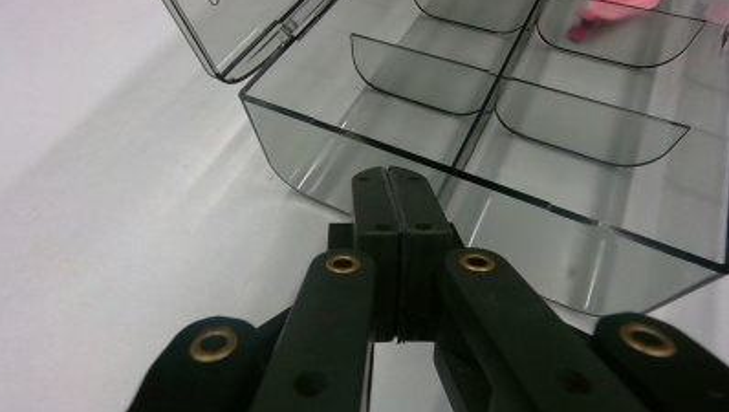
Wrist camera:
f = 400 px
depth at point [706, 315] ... 0.119 m
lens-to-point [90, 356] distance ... 0.121 m
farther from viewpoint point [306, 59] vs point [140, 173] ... Point [140, 173]
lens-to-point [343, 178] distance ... 0.123 m
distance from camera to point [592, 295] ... 0.108 m
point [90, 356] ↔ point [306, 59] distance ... 0.118 m
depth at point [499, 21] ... 0.195 m
